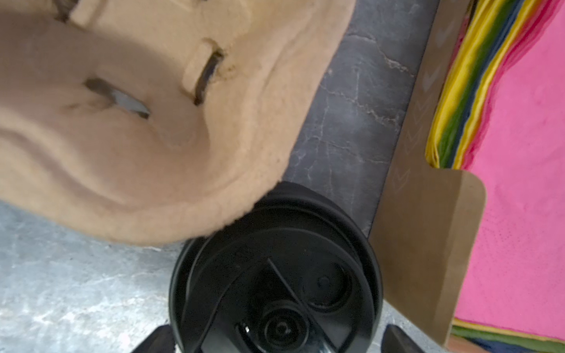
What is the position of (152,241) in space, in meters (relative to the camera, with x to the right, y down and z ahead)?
(-0.032, 0.015, 0.063)

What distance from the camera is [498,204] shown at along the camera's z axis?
0.114m

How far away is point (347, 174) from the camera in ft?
0.466

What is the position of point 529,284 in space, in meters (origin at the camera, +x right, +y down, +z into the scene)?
(0.113, 0.047, 0.121)

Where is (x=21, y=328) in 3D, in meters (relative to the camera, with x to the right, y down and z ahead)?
(-0.110, 0.060, 0.105)

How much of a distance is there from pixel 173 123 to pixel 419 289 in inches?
4.61

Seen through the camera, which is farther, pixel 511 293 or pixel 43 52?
pixel 511 293

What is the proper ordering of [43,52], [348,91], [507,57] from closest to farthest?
[43,52], [507,57], [348,91]

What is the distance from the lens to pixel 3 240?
0.101m

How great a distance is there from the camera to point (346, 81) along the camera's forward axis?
0.137 metres

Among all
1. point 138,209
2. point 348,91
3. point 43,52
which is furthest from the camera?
point 348,91

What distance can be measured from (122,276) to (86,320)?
0.023 m

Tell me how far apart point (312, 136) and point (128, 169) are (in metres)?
0.088

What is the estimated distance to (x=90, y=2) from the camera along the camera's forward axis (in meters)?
0.087

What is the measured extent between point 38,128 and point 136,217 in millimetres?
27

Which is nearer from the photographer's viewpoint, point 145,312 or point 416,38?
point 145,312

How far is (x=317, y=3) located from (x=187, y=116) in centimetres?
5.8

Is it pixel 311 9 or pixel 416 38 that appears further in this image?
pixel 416 38

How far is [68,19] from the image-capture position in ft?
0.286

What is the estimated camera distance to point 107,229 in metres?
0.059

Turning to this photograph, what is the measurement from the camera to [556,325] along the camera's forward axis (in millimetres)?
127

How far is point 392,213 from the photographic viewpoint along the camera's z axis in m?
0.136

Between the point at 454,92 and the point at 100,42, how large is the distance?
13.9cm
